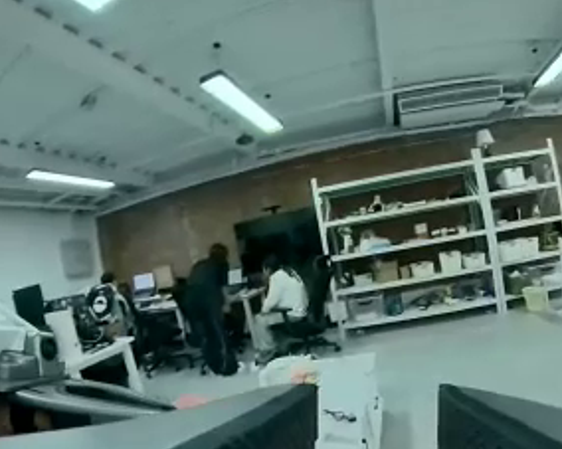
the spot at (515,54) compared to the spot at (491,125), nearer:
spot at (515,54)
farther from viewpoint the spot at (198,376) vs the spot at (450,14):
spot at (198,376)
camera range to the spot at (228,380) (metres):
3.13
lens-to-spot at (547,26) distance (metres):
1.97
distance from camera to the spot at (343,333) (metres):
3.84
